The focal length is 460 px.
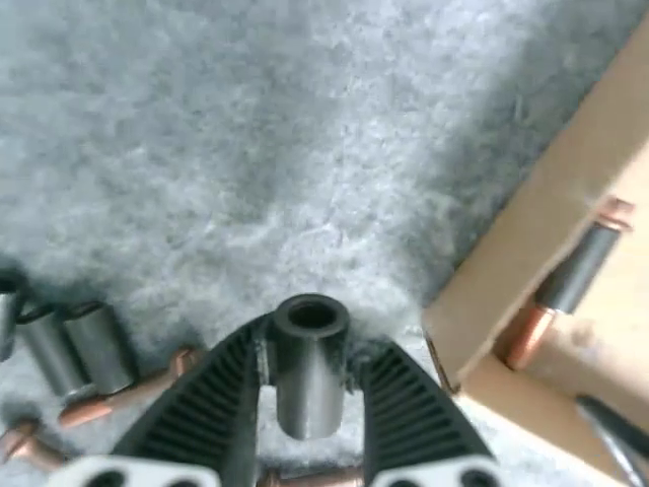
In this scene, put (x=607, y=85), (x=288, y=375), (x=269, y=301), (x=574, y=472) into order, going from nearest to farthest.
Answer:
(x=288, y=375), (x=607, y=85), (x=269, y=301), (x=574, y=472)

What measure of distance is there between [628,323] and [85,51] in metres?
0.228

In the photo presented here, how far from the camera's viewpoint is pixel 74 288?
183 millimetres

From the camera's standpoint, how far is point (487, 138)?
0.165 m

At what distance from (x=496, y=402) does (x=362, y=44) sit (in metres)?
0.126

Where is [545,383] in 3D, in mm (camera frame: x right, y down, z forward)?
(88, 58, 193)

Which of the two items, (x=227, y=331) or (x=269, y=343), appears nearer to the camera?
(x=269, y=343)

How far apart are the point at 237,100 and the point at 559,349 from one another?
16.1 cm

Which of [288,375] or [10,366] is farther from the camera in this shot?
[10,366]

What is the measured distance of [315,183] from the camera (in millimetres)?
170

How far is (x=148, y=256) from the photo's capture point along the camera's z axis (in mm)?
179

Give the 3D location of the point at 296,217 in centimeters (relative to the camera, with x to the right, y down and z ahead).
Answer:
(-1.5, -1.0, 17.4)

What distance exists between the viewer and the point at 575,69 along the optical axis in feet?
0.518

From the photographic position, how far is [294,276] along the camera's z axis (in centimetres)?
18.2

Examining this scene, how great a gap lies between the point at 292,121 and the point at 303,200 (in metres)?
0.029

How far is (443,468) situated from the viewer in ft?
0.243

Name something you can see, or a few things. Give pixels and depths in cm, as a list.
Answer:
- sleeve (307, 369): 10.8 cm

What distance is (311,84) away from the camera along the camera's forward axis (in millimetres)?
159
